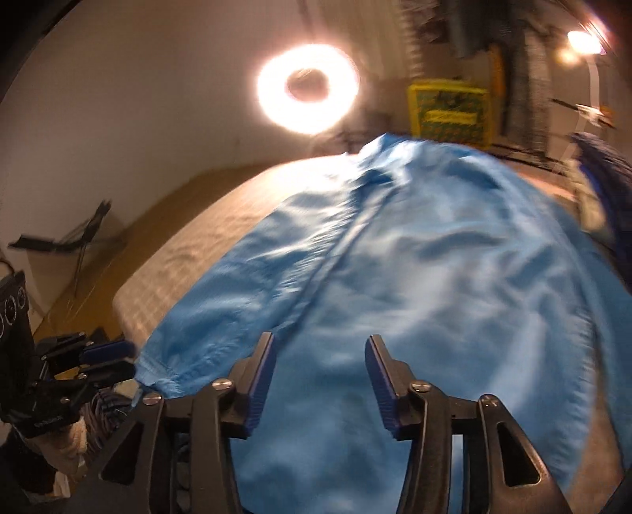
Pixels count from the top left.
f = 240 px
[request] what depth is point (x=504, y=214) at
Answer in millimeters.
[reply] 238
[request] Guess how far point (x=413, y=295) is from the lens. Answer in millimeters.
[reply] 195
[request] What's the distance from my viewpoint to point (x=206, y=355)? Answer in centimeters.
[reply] 21.0
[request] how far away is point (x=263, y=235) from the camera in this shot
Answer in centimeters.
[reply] 34.5
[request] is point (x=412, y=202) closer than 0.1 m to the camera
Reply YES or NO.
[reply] NO
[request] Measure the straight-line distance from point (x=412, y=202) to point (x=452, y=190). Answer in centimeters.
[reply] 7.7
